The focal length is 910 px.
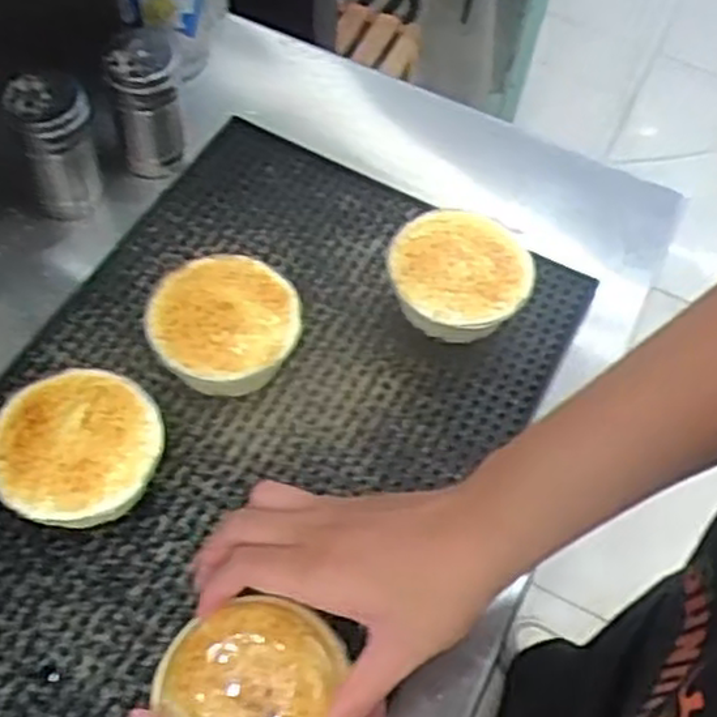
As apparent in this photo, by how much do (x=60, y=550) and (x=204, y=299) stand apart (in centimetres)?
16.3

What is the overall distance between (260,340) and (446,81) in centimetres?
147.8

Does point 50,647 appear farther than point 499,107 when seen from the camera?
No

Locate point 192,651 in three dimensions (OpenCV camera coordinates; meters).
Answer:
(-0.078, 0.138, 0.434)

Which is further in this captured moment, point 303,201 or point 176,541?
point 303,201

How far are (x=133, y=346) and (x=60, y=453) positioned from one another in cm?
11.6

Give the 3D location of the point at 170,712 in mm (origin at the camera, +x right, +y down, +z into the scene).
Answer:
(-86, 163, 424)

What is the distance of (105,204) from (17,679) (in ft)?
1.07

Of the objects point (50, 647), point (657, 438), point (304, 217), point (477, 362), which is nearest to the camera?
point (657, 438)

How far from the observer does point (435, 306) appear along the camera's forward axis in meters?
0.55

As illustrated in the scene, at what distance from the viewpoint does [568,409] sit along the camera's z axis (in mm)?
394

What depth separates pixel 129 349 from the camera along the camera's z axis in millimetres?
582

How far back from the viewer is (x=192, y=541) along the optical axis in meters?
0.52

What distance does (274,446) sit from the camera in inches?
21.79

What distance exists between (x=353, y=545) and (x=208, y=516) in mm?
158

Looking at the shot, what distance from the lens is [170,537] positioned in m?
0.52

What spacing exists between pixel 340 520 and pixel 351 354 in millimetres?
191

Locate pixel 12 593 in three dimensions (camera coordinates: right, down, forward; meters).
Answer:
(-0.189, 0.128, 0.501)

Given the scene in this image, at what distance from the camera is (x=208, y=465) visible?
54.5 cm

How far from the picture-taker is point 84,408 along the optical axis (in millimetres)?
497

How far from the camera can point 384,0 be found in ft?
6.41

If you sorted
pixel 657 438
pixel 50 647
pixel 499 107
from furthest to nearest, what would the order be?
pixel 499 107 > pixel 50 647 > pixel 657 438

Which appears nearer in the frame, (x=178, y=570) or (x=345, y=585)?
(x=345, y=585)
